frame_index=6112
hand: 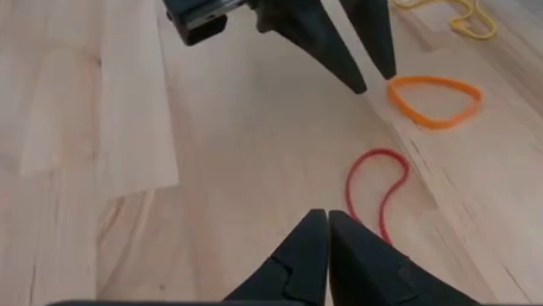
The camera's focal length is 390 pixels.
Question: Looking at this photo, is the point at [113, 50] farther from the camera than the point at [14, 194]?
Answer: Yes

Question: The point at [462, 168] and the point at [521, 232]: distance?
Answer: Around 49 mm

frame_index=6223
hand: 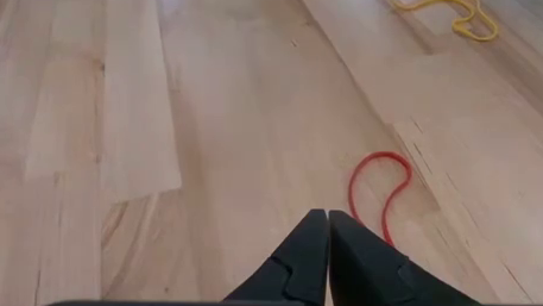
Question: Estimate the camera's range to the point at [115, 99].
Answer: Around 289 mm

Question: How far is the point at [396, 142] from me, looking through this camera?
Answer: Around 249 mm

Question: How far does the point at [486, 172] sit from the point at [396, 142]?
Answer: Around 58 mm

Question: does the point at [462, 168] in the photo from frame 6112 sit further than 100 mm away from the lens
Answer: Yes

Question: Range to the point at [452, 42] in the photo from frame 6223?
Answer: Around 326 mm

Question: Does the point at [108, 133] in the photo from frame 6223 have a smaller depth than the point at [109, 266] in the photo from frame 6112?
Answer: No

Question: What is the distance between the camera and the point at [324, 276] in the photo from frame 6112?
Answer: Around 67 mm

